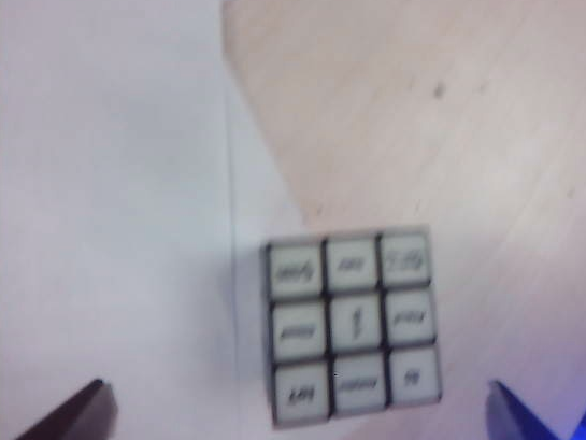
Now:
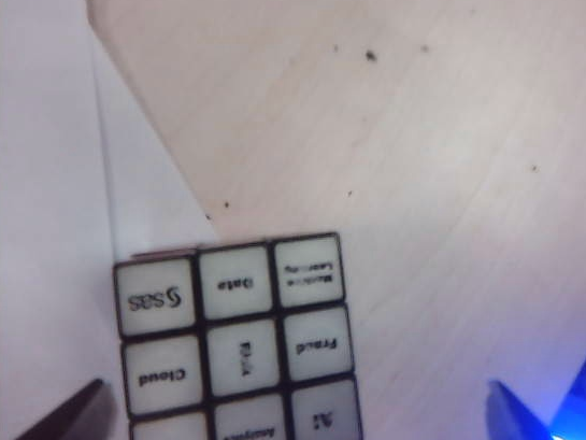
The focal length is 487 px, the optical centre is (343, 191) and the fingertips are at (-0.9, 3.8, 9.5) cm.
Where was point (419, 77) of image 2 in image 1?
[477, 112]
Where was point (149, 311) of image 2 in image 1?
[291, 281]
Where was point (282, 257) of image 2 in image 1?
[385, 246]
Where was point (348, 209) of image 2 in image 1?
[417, 218]
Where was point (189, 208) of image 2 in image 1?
[290, 213]
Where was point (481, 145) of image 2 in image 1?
[526, 172]
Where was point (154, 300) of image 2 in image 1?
[294, 273]
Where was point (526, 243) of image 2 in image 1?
[562, 258]
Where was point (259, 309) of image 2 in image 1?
[368, 285]
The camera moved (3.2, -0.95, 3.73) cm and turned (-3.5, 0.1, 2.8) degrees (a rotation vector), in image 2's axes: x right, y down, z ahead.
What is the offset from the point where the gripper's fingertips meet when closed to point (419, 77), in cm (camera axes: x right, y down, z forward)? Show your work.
Match in image 1: (477, 112)
Lens distortion: small
With the camera's turn undone = (477, 112) rotated by (3.5, -0.1, -2.8) degrees = (473, 75)
Parallax in x = 473 − 419 = 54 px
Pixels from centre = 473 − 343 = 130 px
Depth = (focal length × move right − pixels from centre × move ahead) / parallax = (487 × 3.2 − 130 × 3.73) / 54 = (1558.4 − 484.9) / 54 = 1073.5 / 54 = 19.9 cm
Right of the camera = (x − centre x) × depth / focal length = (419 − 343) × 19.9 / 487 = 3.1 cm
Down from the camera = (y − centre y) × depth / focal length = (77 − 191) × 19.9 / 487 = -4.7 cm
Offset = (right, down, depth) − fingertips = (3.1, -4.7, 19.9) − (-0.9, 3.8, 9.5) = (4.0, -8.5, 10.4) cm
Between the fingers? no
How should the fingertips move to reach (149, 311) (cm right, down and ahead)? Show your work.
Match in image 1: (291, 281)
Lens distortion: small
With the camera's turn undone = (291, 281) rotated by (3.5, -0.1, -2.8) degrees = (294, 253)
Parallax in x = 294 − 149 = 145 px
Pixels from centre = 294 − 343 = -49 px
Depth = (focal length × move right − pixels from centre × move ahead) / parallax = (487 × 3.2 − (-49) × 3.73) / 145 = (1558.4 − (-182.77)) / 145 = 1741.17 / 145 = 12.0 cm
Right of the camera = (x − centre x) × depth / focal length = (149 − 343) × 12.0 / 487 = -4.8 cm
Down from the camera = (y − centre y) × depth / focal length = (311 − 191) × 12.0 / 487 = 3.0 cm
Offset = (right, down, depth) − fingertips = (-4.8, 3.0, 12.0) − (-0.9, 3.8, 9.5) = (-3.9, -0.8, 2.5) cm
Between the fingers? no
